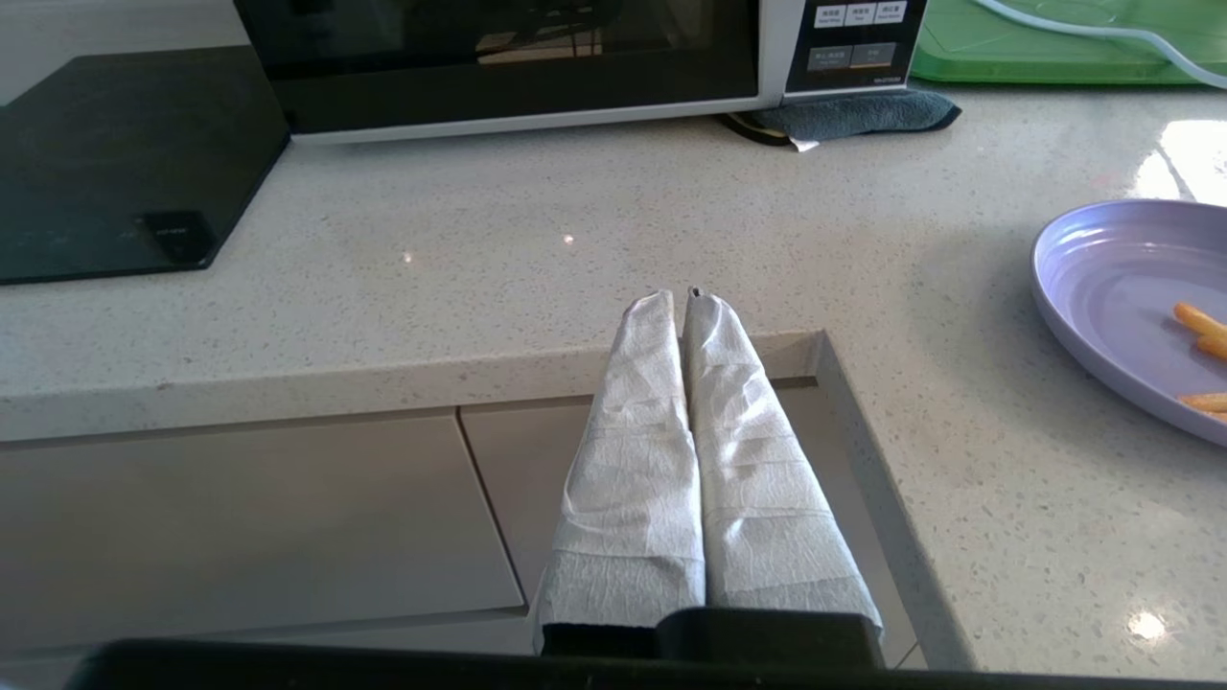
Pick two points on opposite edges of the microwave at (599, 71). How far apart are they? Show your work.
Physical size ≈ 48.1 cm
Opposite edges: (265, 71), (908, 71)
Size in pixels = 908 - 265 = 643 px
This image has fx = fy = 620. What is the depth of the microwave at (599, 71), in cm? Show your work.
Distance = focal length · physical size / size in pixels = 620 · 48.1 / 643 = 46.4 cm
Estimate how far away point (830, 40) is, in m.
0.46
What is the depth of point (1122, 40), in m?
0.57
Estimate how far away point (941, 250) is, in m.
0.39
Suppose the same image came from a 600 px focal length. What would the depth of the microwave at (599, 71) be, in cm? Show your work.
Distance = focal length · physical size / size in pixels = 600 · 48.1 / 643 = 44.9 cm
